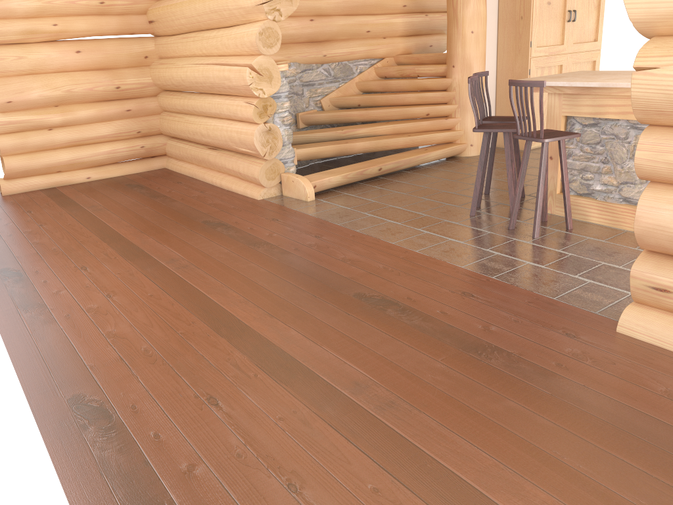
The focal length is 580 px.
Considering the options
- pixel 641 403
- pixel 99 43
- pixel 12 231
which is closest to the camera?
pixel 641 403

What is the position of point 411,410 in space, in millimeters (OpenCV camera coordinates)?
(367, 771, 2844)

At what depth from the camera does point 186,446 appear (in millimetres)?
2695

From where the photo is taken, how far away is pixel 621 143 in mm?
4990

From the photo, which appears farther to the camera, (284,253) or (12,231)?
(12,231)

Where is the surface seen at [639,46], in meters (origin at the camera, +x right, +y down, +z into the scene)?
(5.67, -3.86, 10.93)

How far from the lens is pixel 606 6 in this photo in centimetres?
1004

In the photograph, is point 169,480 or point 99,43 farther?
point 99,43

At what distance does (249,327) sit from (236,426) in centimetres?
105

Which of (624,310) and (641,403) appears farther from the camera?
(624,310)

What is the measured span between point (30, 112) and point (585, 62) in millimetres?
8268

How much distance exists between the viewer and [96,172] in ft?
28.6

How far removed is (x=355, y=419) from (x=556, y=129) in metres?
3.79

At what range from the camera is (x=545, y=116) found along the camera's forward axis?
29.1ft

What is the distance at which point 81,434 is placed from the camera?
2.83 m

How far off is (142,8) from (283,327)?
264 inches

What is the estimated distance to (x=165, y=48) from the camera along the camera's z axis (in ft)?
27.7

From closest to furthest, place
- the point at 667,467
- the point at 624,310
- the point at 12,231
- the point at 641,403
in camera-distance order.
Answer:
1. the point at 667,467
2. the point at 641,403
3. the point at 624,310
4. the point at 12,231

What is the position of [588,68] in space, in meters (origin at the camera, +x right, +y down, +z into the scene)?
(3.98, -2.91, 9.21)

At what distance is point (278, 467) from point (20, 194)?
23.5 feet

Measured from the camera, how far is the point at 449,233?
17.5ft

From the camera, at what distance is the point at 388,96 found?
8.54 m

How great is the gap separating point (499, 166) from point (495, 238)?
3.03m
